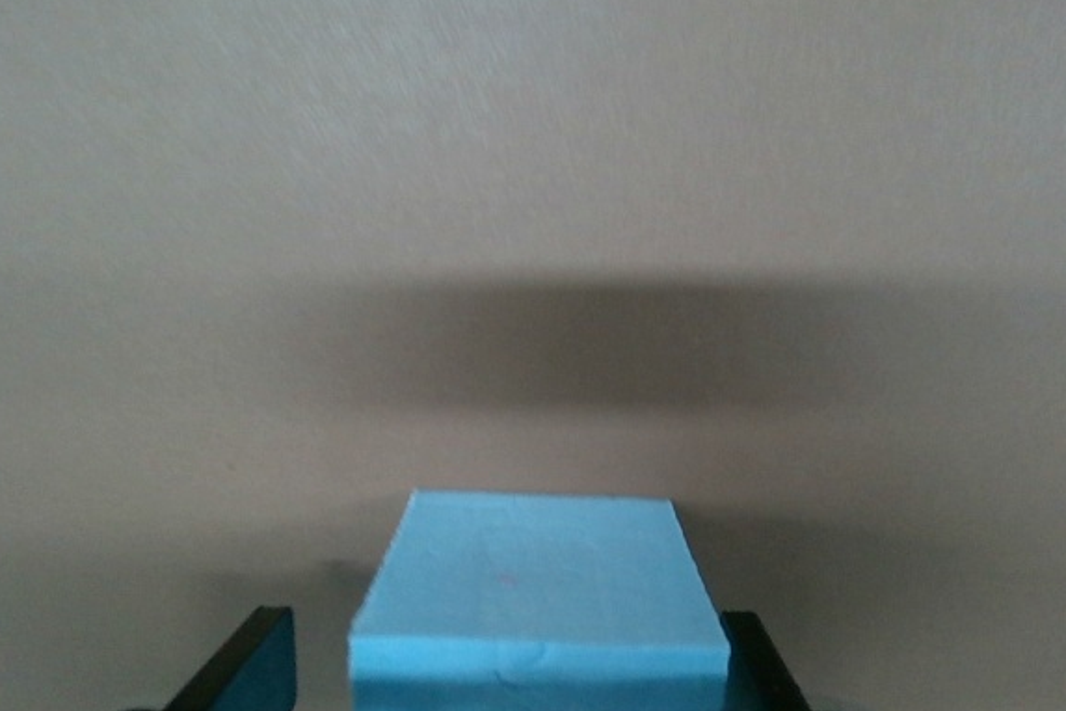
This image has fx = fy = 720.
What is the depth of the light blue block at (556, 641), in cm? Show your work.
Actual size ≈ 6.0 cm
Edge pixels: (350, 641), (726, 641)
Size in the image = 726 - 350 = 376 px
Depth = focal length * actual size / size in the image = 720 * 6.0 / 376 = 11.5 cm
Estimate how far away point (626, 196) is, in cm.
15.1
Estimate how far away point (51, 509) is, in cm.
16.5
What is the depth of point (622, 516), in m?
0.161
